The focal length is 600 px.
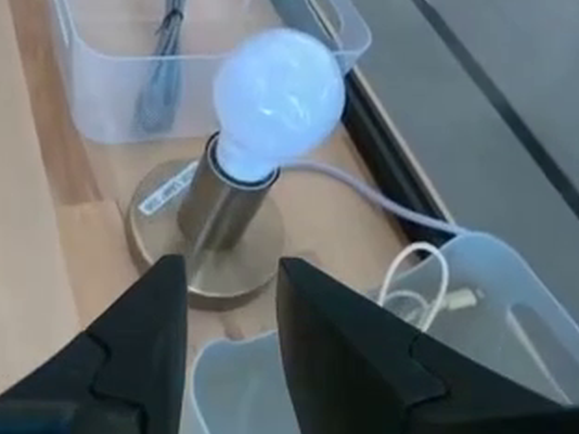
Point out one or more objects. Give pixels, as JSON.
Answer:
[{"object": "grey USB cable", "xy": [173, 17]}, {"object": "white bin", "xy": [472, 342]}, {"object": "white cable", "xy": [418, 277]}]

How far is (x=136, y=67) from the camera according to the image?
320 millimetres

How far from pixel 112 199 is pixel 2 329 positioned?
0.101 m

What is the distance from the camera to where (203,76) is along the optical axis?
0.347 m

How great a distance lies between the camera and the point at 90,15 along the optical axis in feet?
1.421

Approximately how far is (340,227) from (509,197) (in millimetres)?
1509

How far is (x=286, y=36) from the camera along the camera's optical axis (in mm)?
257

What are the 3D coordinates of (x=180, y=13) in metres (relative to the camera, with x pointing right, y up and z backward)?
(-0.078, 0.147, -0.427)

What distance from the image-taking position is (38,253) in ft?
1.048

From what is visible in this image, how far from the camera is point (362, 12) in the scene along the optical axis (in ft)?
6.819

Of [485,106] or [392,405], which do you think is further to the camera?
[485,106]

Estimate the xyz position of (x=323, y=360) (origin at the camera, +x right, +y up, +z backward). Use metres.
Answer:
(0.004, -0.019, -0.086)

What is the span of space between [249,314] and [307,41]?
16.2cm

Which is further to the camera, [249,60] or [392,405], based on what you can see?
[249,60]

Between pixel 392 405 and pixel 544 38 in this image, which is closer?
pixel 392 405

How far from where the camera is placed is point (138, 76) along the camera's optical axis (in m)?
0.327

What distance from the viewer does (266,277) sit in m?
0.351

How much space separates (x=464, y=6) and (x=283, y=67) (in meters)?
2.281
